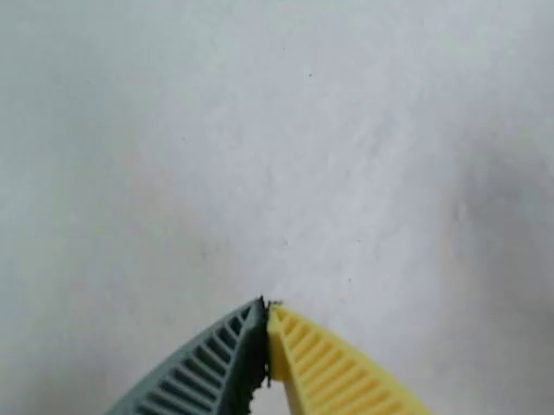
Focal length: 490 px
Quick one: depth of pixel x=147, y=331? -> around 19.2cm
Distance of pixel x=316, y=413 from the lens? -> around 9.1cm
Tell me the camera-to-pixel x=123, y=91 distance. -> around 23.3cm
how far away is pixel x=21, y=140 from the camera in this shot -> around 22.6cm
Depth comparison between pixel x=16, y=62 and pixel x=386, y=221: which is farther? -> pixel x=16, y=62
